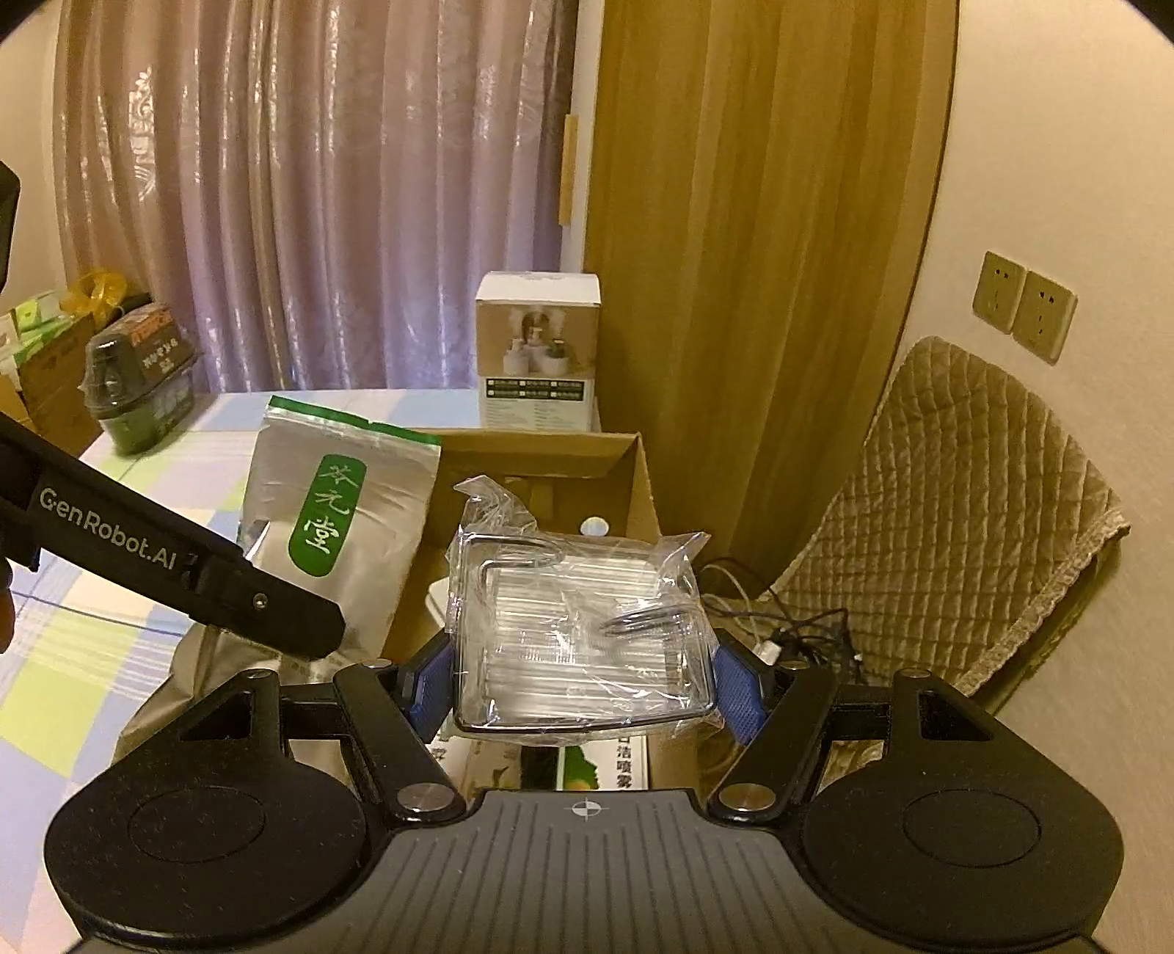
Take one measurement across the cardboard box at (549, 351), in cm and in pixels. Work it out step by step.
Actual span ~ 13.0 cm
Endpoints: (477, 351), (596, 351)
Span in the image = 596 - 477 = 119 px
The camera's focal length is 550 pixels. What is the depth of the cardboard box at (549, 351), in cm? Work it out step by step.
Distance = focal length * actual span / span in the image = 550 * 13.0 / 119 = 60.1 cm
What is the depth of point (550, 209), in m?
1.34
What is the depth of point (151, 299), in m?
1.28
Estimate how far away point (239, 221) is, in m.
1.21
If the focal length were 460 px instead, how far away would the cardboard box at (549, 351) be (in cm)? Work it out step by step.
Distance = focal length * actual span / span in the image = 460 * 13.0 / 119 = 50.3 cm
